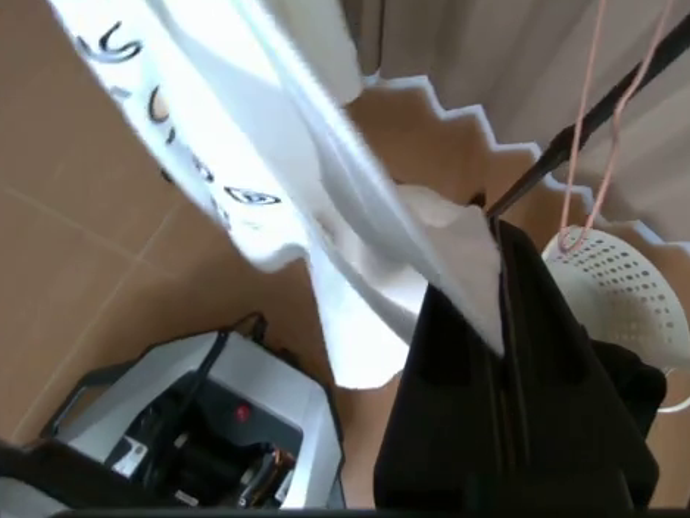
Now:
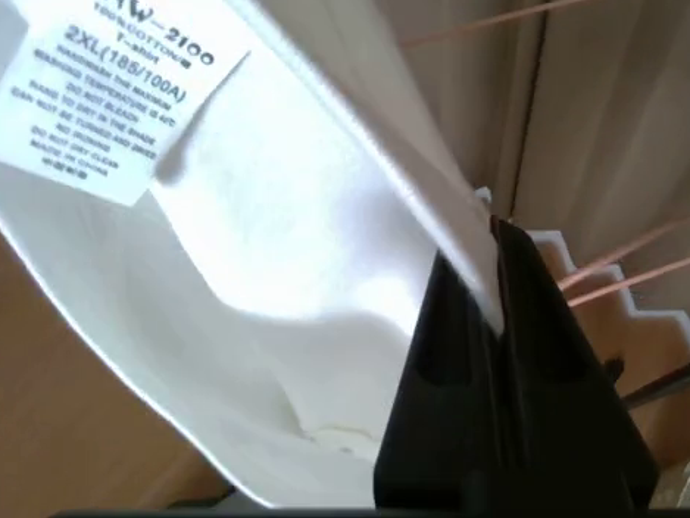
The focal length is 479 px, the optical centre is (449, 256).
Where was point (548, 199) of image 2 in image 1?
[412, 43]
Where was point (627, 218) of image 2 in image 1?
[484, 60]
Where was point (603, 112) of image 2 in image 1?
out of view
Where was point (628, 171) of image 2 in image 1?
[484, 13]
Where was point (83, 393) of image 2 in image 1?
out of view
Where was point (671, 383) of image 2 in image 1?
[515, 192]
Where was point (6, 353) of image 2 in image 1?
out of view
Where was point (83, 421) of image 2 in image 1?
out of view
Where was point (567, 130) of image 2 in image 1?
out of view
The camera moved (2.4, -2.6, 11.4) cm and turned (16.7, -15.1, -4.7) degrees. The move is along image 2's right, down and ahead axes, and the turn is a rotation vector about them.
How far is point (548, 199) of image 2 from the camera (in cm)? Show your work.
Same point in image 1: (412, 43)
Lens distortion: small
Corrected for the turn = (412, 43) rotated by (-16.7, 15.1, 4.7) degrees = (549, 196)
Disparity in y = 196 - 199 = -3 px, too small to triangulate
Estimated depth ≈ 118.3 cm
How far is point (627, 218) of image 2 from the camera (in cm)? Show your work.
Same point in image 1: (484, 60)
Lens distortion: small
Corrected for the turn = (484, 60) rotated by (-16.7, 15.1, 4.7) degrees = (620, 212)
Disparity in x = 620 - 627 = -7 px, too small to triangulate
Estimated depth ≈ 106.3 cm
